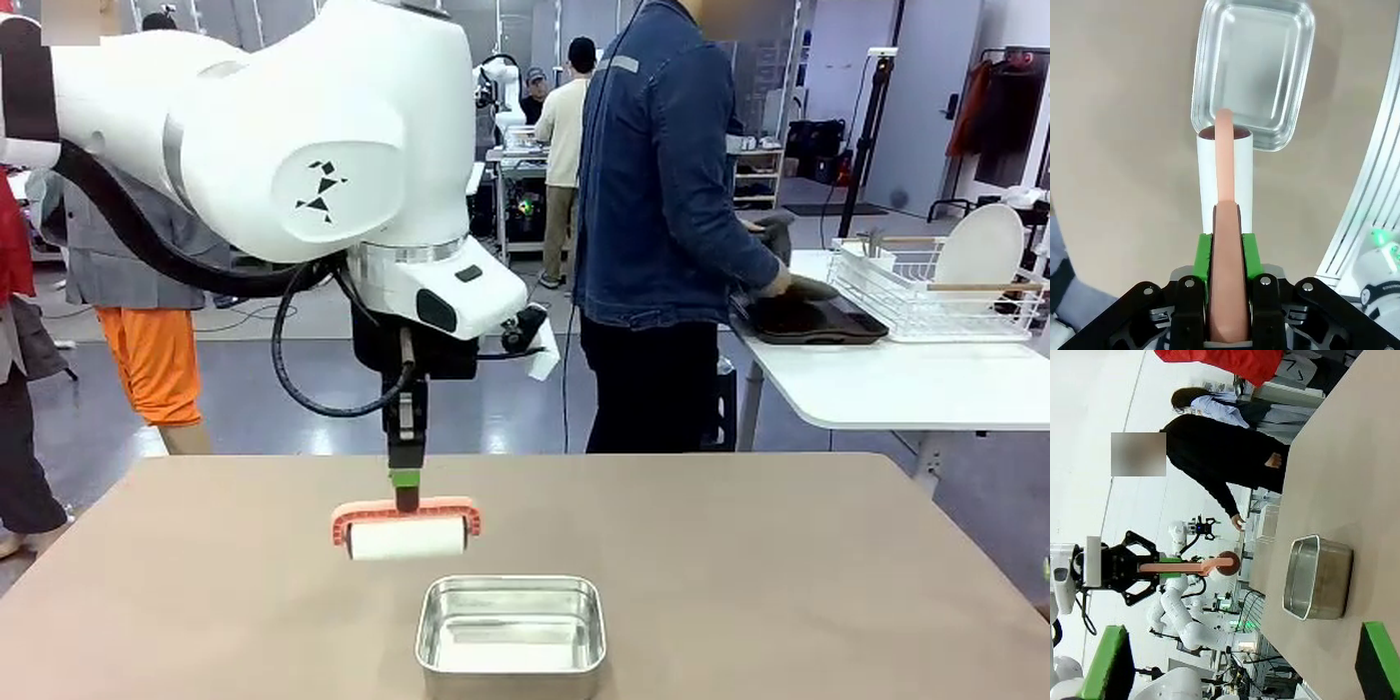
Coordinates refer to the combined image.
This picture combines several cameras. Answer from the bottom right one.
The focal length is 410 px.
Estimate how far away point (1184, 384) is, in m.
5.073
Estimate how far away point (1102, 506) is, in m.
4.515
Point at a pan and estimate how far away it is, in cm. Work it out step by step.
Pixel: (1319, 578)
Edges: (1312, 619), (1324, 539)
Size in pixels = √((1324 - 1312)² + (619 - 539)²) = 81 px
True size ≈ 11.4 cm
Distance from the camera = focal length · true size / size in pixels = 410 · 11.4 / 81 = 57.7 cm
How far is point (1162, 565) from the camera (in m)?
0.683
